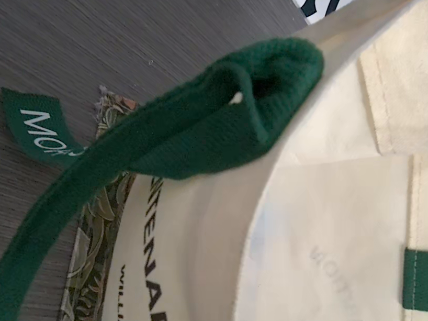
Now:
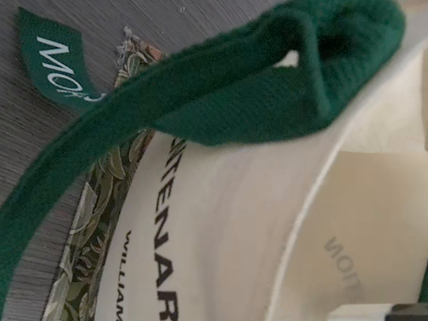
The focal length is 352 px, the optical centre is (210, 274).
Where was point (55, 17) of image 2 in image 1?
[36, 87]
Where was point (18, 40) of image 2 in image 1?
[4, 114]
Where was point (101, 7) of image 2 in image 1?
[77, 71]
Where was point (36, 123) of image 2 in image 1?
[27, 181]
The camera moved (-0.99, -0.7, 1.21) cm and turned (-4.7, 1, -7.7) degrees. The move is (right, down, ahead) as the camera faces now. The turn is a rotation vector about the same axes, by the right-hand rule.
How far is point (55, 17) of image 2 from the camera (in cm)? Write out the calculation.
Match in image 1: (36, 87)
Lens distortion: small, but non-square pixels can throw off triangulation
Depth: about 21.0 cm
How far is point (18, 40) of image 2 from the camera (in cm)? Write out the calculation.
Match in image 1: (4, 114)
Lens distortion: small, but non-square pixels can throw off triangulation
Depth: about 19.9 cm
